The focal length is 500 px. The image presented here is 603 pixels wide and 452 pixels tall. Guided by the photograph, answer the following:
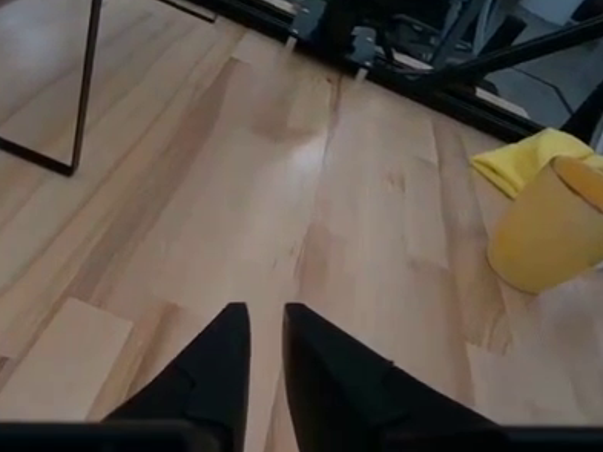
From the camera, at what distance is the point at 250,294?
1.121 feet

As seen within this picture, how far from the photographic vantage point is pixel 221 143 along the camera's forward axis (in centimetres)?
46.7

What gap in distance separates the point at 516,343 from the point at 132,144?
356 mm

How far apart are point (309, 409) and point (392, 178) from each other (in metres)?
0.48

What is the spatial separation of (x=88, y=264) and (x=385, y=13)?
1.831 ft

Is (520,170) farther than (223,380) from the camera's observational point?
Yes

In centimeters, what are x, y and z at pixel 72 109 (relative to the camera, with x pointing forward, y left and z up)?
(41.1, 19.8, 10.2)

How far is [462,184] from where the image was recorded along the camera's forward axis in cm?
60.7

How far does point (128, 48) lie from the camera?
529 millimetres

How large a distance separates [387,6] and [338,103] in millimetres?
162

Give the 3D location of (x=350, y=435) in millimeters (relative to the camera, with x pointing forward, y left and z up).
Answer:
(67, -6, -28)

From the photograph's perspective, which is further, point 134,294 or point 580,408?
point 580,408

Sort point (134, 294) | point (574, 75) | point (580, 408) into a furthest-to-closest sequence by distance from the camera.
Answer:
point (574, 75)
point (580, 408)
point (134, 294)

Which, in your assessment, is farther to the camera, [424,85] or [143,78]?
[424,85]

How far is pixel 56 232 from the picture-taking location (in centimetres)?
30.8

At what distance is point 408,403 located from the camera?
0.07 m

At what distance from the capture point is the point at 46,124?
0.38 metres

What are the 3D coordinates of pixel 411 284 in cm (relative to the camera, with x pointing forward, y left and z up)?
(42.6, -8.9, -4.9)

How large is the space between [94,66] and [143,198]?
19.5 centimetres

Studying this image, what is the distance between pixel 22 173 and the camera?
332 mm

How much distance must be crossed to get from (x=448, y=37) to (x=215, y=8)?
2.11 metres

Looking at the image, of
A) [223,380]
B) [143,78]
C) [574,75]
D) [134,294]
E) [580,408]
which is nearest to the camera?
[223,380]

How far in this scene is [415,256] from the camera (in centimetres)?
45.9
